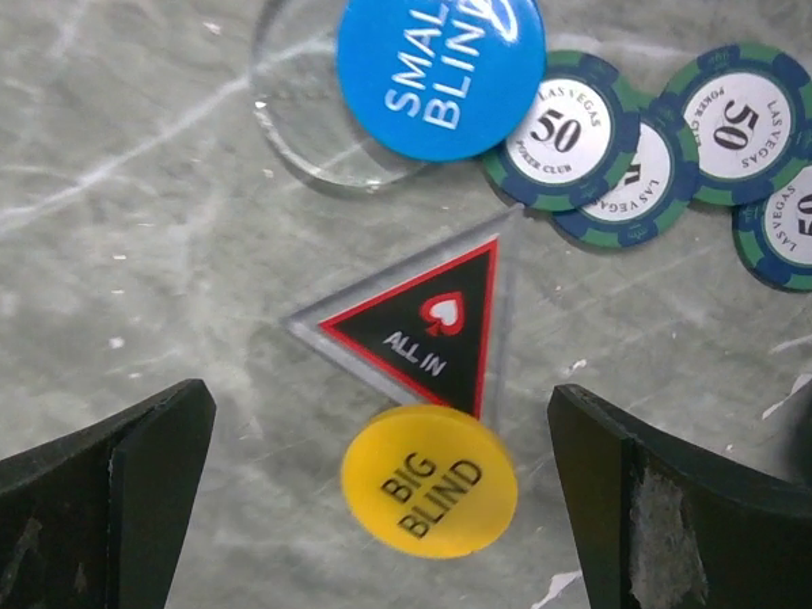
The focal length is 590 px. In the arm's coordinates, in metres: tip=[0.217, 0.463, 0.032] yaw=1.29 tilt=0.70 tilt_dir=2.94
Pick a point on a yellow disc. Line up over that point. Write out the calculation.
Yellow disc: at (428, 474)
Spot straight below the gripper: (384, 382)
Error right in the image: about 0.013 m
Error up in the image: about -0.026 m
Image right, in the arm's axes = (cos(yaw), sin(yaw)) = (cos(1.29), sin(1.29)) = (0.277, 0.961)
Image up, in the arm's axes = (-sin(yaw), cos(yaw)) = (-0.961, 0.277)
Move = error right * image right + error up * image up = 0.013 * (0.277, 0.961) + (-0.026) * (-0.961, 0.277) = (0.029, 0.005) m
New position = tip + move = (0.217, 0.463) + (0.029, 0.005) = (0.246, 0.468) m
Distance to move = sqrt(0.029^2 + 0.005^2) = 0.029 m
Lined up already (within 0.02 m)? 0.029 >= 0.02, so no
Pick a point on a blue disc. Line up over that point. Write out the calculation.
Blue disc: at (440, 60)
Spot straight below the gripper: (384, 382)
Error right in the image: about 0.015 m
Error up in the image: about 0.081 m
Image right, in the arm's axes = (cos(yaw), sin(yaw)) = (cos(1.29), sin(1.29)) = (0.277, 0.961)
Image up, in the arm's axes = (-sin(yaw), cos(yaw)) = (-0.961, 0.277)
Move = error right * image right + error up * image up = 0.015 * (0.277, 0.961) + 0.081 * (-0.961, 0.277) = (-0.074, 0.037) m
New position = tip + move = (0.217, 0.463) + (-0.074, 0.037) = (0.143, 0.500) m
Distance to move = sqrt((-0.074)^2 + 0.037^2) = 0.083 m
Lined up already (within 0.02 m)? 0.083 >= 0.02, so no
